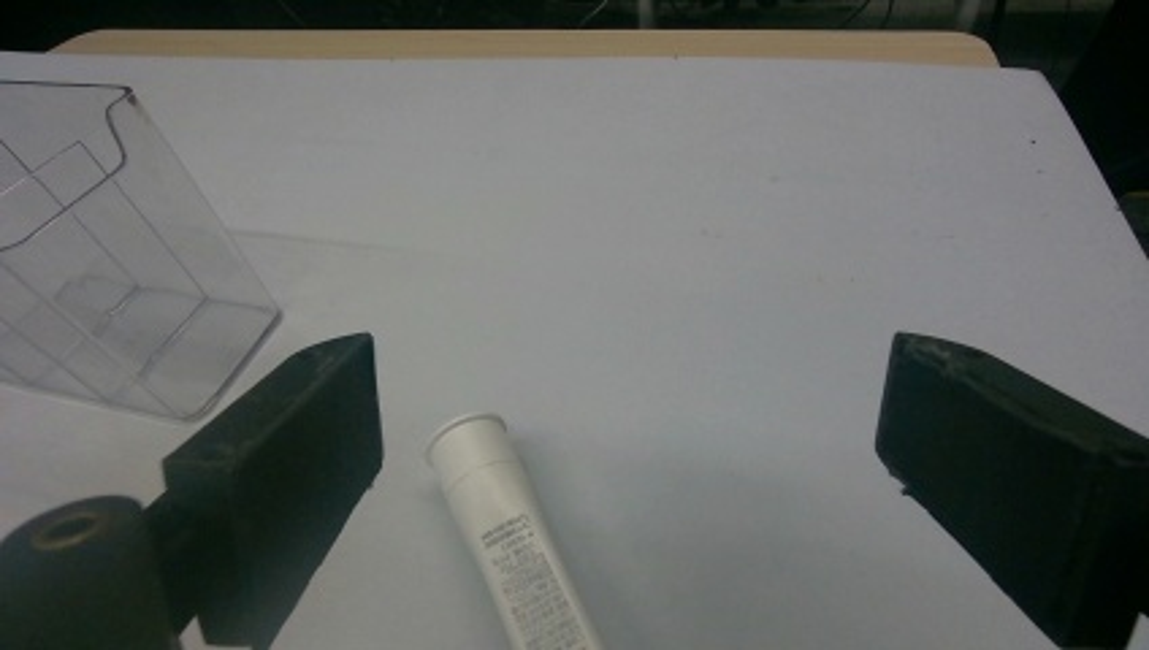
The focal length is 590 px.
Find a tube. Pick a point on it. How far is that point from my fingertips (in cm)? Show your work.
Where the fingertips would meet: at (620, 358), depth ≈ 11.2 cm
Tube: at (510, 543), depth ≈ 15.3 cm
Ahead = object depth - fingertip depth = 15.3 - 11.2 = 4.1 cm
Right of the fingertips ≈ -2.5 cm
Down from the fingertips ≈ 5.0 cm
Distance = √(ahead² + right² + down²) = √(4.1² + (-2.5)² + 5.0²) = 6.9 cm
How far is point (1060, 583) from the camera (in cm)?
6.4
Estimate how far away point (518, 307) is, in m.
0.241
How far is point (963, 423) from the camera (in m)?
0.075
